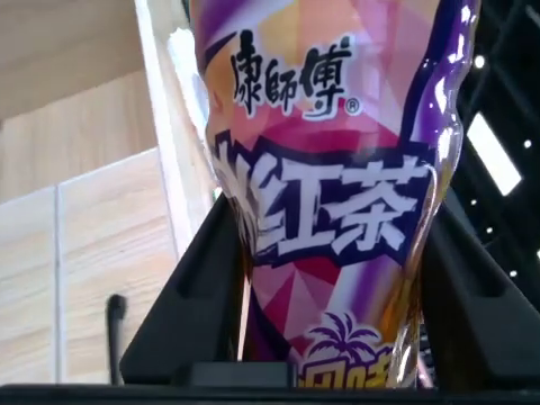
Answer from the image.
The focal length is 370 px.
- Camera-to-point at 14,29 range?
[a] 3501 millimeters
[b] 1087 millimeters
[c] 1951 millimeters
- b
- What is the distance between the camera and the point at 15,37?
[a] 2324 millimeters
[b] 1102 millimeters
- b
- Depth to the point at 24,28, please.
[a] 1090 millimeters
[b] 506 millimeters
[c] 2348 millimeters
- a
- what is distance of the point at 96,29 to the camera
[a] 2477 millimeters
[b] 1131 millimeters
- b
